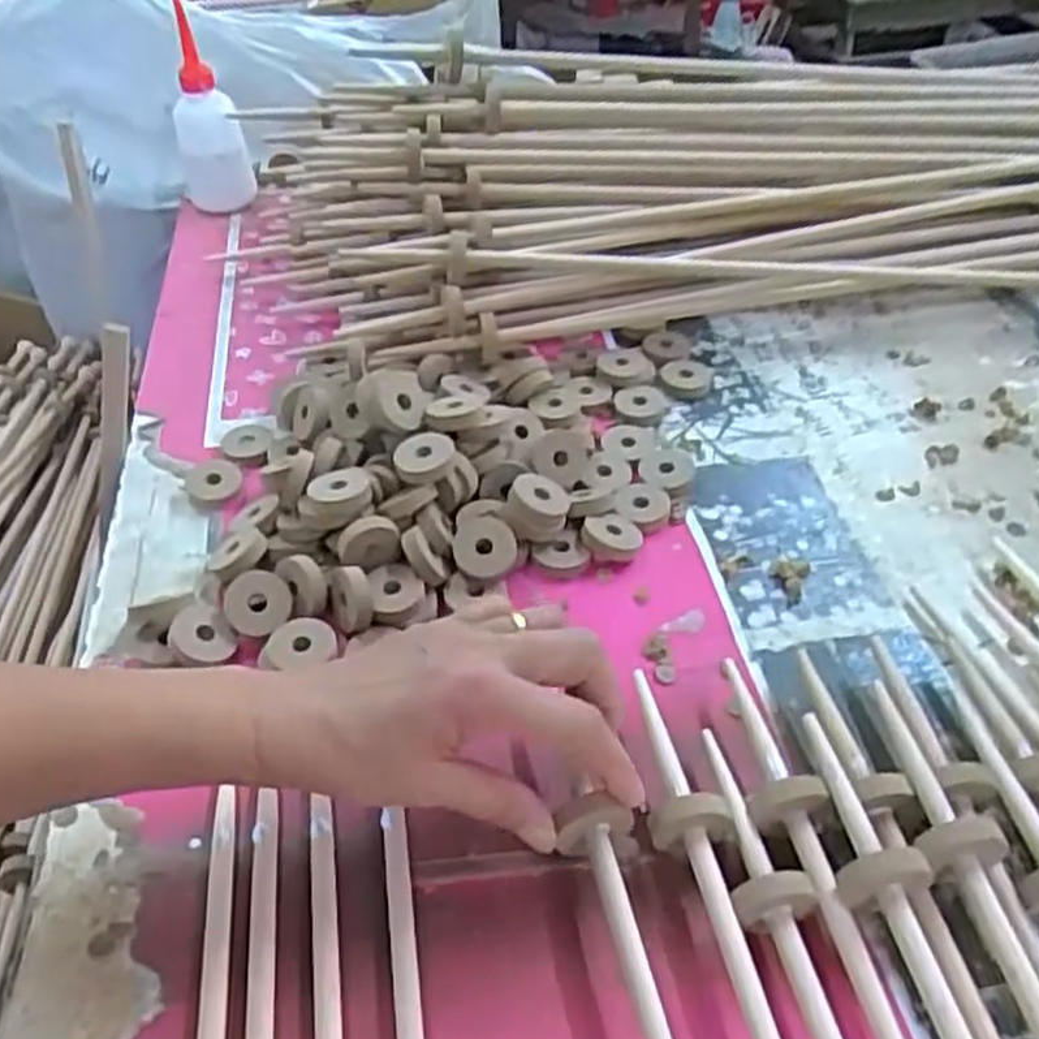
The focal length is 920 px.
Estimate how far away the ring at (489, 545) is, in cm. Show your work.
Edges: (486, 515), (486, 584)
True span ≈ 3.9 cm
Apparent span = 584 − 515 = 69 px
Distance from the camera = focal length × true span ÷ apparent span = 920 × 3.9 ÷ 69 = 52.0 cm
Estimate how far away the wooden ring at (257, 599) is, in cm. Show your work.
Edges: (222, 603), (293, 603)
True span ≈ 3.9 cm
Apparent span = 293 − 222 = 71 px
Distance from the camera = focal length × true span ÷ apparent span = 920 × 3.9 ÷ 71 = 50.5 cm
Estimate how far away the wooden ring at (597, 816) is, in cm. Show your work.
Edges: (555, 823), (635, 823)
True span ≈ 3.4 cm
Apparent span = 635 − 555 = 80 px
Distance from the camera = focal length × true span ÷ apparent span = 920 × 3.4 ÷ 80 = 39.1 cm
